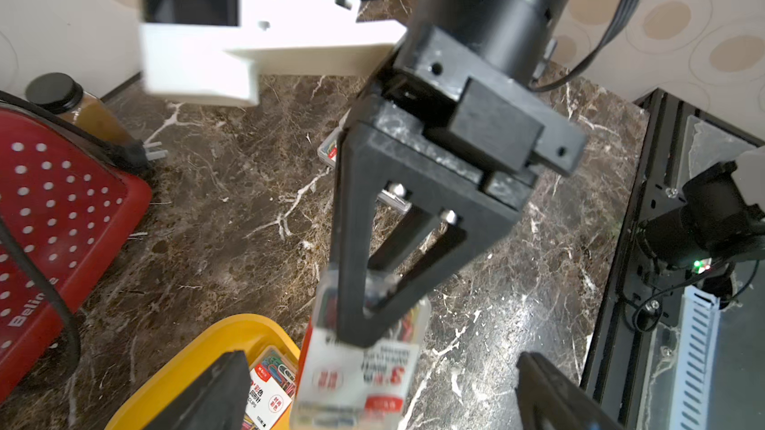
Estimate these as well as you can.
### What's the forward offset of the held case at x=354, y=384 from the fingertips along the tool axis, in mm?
about 21 millimeters

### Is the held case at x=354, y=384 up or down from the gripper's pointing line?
down

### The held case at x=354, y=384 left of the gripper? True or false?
true

